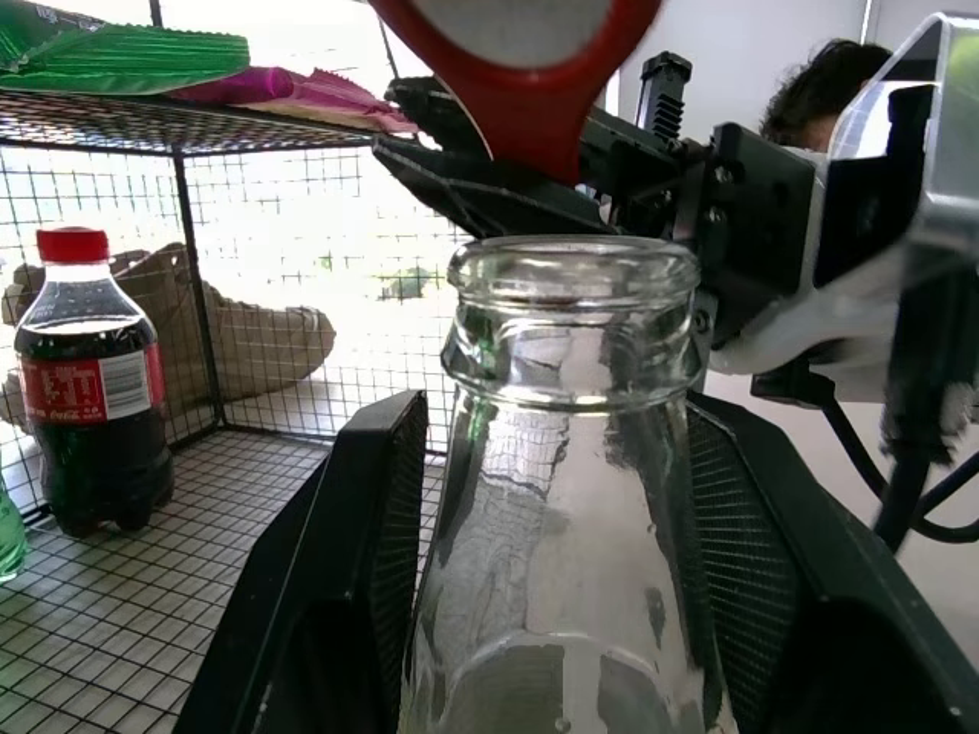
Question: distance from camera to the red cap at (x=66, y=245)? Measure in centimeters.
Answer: Depth: 28.2cm.

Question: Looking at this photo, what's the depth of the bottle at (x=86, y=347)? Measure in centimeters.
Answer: Approximately 28.2cm.

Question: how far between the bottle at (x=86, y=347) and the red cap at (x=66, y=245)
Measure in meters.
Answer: I get 0.050m.

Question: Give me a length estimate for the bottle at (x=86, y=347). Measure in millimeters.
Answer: Roughly 149mm at its longest.

